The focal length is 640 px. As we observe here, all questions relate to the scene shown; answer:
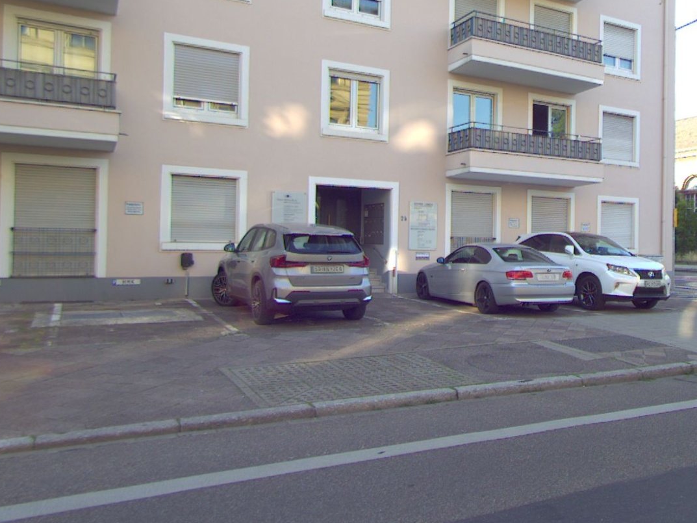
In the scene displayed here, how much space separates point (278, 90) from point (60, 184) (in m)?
4.78

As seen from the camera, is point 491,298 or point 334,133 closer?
point 491,298

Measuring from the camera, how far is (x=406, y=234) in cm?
1628

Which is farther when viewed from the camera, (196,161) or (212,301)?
(196,161)

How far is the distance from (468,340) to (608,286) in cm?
516

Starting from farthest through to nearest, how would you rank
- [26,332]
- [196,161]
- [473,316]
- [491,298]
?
[196,161] → [491,298] → [473,316] → [26,332]

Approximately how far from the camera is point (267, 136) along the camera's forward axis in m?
14.9

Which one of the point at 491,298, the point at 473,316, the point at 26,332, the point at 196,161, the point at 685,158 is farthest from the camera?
the point at 685,158

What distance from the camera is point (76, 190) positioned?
13.7 meters

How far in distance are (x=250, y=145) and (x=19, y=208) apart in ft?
14.8

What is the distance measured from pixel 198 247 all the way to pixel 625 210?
42.2ft

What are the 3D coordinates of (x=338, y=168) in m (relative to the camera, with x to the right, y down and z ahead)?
(-0.20, -2.14, 15.50)

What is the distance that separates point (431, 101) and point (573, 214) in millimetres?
5596

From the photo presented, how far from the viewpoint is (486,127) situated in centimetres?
1566

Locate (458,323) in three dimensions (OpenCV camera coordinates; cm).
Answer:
(184, 99, 1048)

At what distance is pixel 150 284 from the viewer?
557 inches

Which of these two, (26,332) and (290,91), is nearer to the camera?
(26,332)

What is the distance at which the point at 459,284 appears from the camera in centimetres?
1333

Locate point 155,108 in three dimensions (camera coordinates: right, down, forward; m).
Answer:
(-3.92, -3.07, 14.01)

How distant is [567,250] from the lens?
13830 millimetres

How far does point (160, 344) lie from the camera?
349 inches

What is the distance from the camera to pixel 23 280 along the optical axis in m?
13.3

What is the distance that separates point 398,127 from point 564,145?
4599mm
